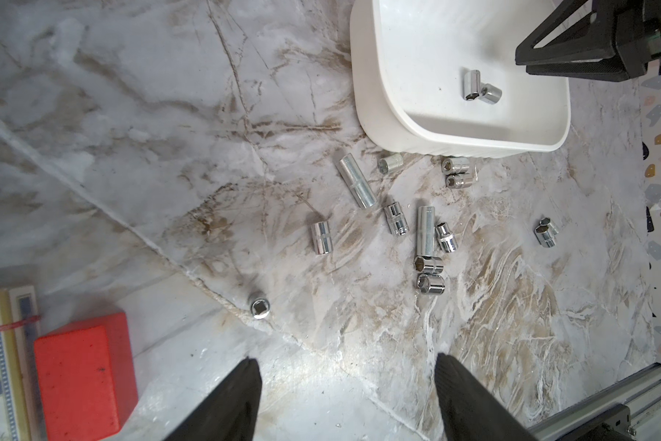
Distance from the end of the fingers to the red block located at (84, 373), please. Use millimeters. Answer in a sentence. It measures 147 mm.
